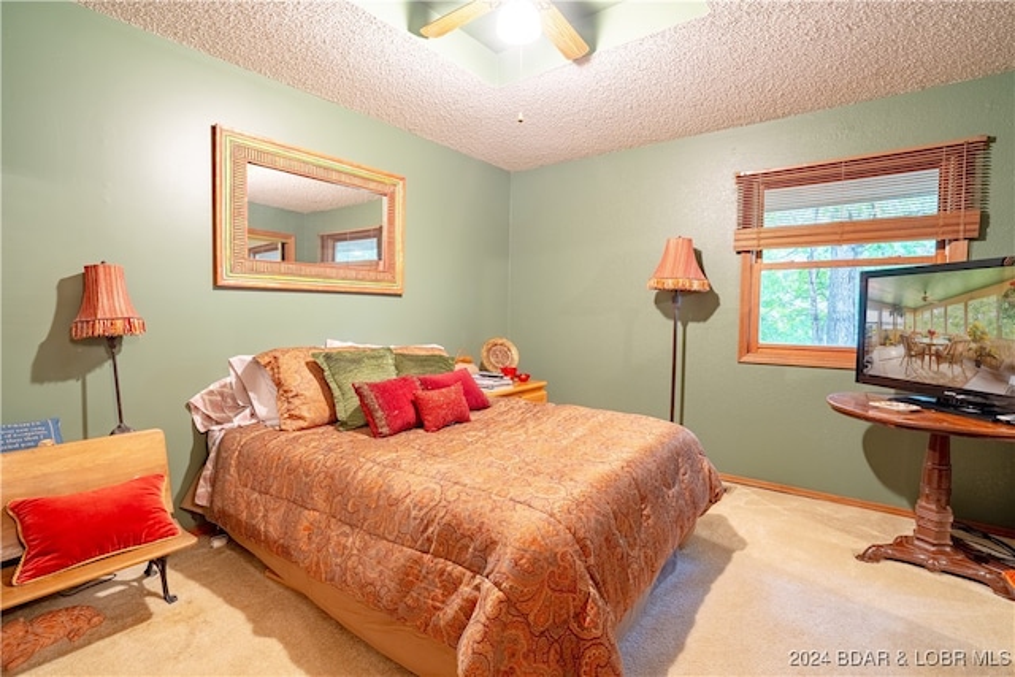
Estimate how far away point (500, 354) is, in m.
4.043
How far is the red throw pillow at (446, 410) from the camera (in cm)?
239.3
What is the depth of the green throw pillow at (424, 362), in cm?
288.9
